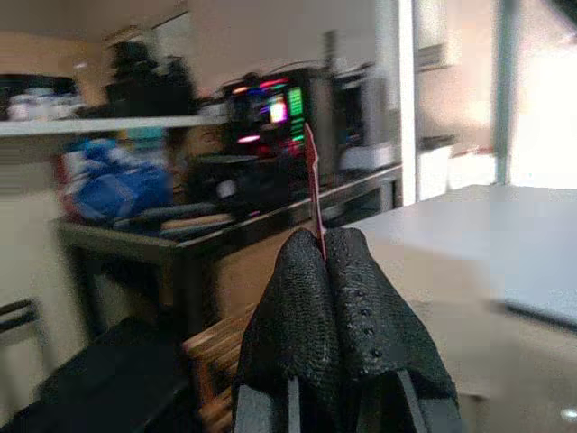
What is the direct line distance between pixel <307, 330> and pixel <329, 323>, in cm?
That's roughly 0.4 cm.
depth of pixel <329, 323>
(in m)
About 0.063 m from the camera.
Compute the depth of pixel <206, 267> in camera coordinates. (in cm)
Estimated at 84.9 cm.
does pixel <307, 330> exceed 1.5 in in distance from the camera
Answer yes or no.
yes
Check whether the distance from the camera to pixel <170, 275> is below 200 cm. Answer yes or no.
yes
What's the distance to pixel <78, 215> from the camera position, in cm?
The camera is 102.9 cm from pixel <78, 215>.
